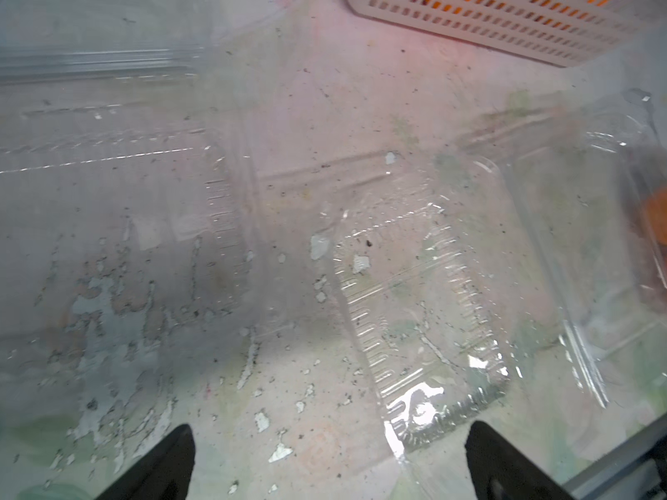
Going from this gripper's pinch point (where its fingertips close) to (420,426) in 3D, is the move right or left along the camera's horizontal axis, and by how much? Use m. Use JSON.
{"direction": "right", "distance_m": 0.070}

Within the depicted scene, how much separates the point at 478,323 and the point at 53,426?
309 mm

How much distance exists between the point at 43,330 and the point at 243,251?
0.125 metres

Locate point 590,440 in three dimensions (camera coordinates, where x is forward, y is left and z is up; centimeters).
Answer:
(25.7, -24.3, -16.8)

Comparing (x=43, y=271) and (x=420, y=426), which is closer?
(x=43, y=271)

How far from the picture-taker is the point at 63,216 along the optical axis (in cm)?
18.0

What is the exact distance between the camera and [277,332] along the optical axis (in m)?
0.201

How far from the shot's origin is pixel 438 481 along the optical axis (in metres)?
0.212

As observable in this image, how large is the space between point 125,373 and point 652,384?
486mm

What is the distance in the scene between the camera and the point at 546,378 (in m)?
0.256

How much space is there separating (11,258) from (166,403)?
0.126m

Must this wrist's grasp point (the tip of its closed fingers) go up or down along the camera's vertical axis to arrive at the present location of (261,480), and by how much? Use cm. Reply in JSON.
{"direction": "down", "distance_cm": 9.0}

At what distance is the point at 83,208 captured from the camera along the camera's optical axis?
0.184 meters

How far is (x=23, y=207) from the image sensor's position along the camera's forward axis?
6.92 inches

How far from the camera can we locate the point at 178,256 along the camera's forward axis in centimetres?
19.3

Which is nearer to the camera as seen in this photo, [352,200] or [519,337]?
[352,200]

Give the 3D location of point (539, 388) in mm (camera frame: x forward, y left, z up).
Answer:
(252, -188, -119)

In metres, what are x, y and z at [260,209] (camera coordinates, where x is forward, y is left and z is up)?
(0.214, 0.056, 0.028)

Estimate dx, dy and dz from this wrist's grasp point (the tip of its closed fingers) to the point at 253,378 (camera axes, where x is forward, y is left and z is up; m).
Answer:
(0.099, 0.055, -0.028)

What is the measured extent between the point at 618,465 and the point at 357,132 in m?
0.385

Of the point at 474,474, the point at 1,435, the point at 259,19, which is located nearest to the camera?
the point at 474,474

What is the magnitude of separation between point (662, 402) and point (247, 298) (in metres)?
0.435

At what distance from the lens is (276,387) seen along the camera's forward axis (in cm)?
19.4

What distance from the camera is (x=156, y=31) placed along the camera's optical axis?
0.218 meters

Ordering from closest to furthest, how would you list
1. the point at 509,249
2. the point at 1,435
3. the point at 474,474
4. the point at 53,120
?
the point at 474,474 → the point at 1,435 → the point at 53,120 → the point at 509,249

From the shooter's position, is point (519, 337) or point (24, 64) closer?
point (24, 64)

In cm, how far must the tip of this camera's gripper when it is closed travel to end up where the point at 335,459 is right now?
13.4
